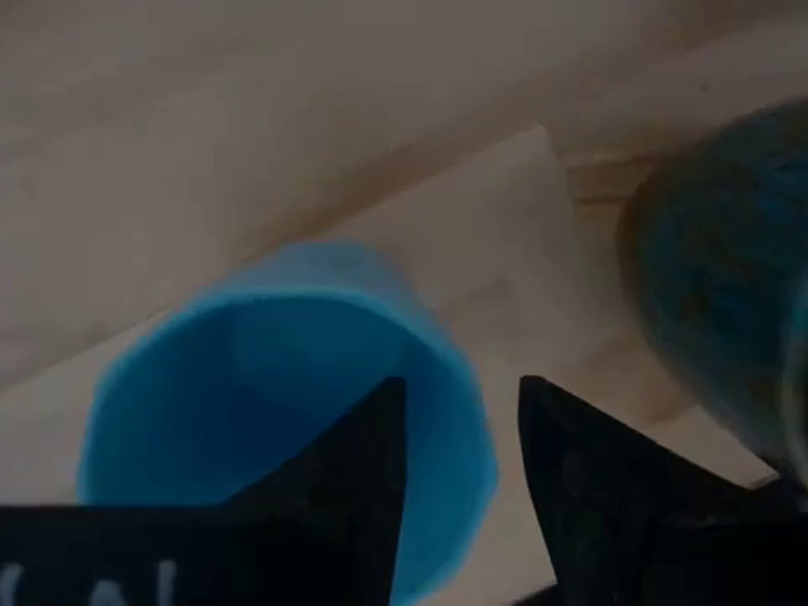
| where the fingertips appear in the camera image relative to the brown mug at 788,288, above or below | Below. |
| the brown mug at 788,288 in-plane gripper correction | 6.5 cm to the right, then 2.1 cm up. |
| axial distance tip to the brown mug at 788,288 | 0.9 cm. |
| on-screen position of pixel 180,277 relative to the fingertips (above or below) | Above. |
